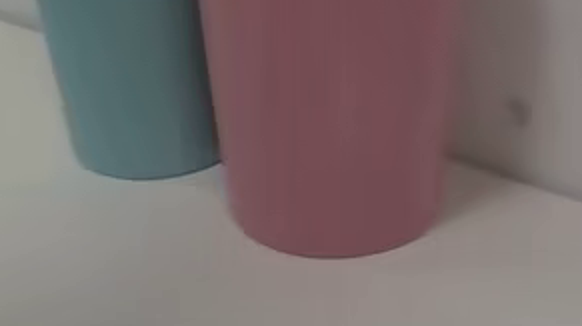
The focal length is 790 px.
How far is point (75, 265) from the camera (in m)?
0.523
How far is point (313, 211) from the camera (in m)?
0.481
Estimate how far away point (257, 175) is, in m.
0.490
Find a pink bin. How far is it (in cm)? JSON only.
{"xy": [331, 1], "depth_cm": 40.0}
